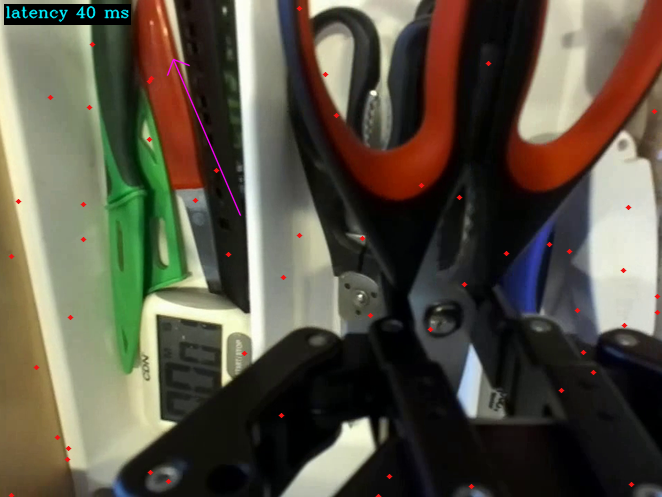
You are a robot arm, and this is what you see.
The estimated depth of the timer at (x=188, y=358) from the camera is 25.7 cm.
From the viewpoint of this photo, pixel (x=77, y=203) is 22.9 cm away.
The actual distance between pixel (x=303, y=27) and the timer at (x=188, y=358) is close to 19.4 cm.
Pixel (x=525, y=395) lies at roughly 11.2 cm from the camera.
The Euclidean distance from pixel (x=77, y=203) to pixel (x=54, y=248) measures 2.3 cm.
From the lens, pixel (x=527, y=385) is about 11.0 cm away.
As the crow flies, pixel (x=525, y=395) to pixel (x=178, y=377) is 19.6 cm.
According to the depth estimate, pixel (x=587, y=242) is 19.4 cm from the camera.
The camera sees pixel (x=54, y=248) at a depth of 22.1 cm.
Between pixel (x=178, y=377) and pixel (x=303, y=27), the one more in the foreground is pixel (x=303, y=27).
